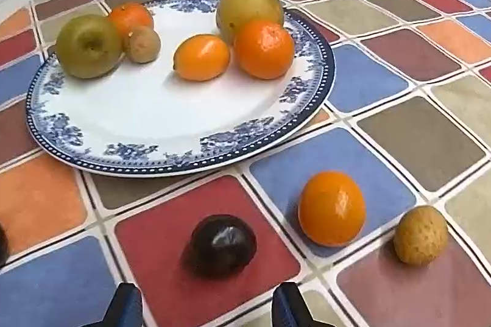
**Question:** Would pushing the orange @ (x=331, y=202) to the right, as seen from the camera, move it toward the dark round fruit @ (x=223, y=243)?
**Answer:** No.

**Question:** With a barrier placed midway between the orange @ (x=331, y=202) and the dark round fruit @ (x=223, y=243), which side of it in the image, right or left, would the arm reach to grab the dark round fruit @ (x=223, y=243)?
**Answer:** Left.

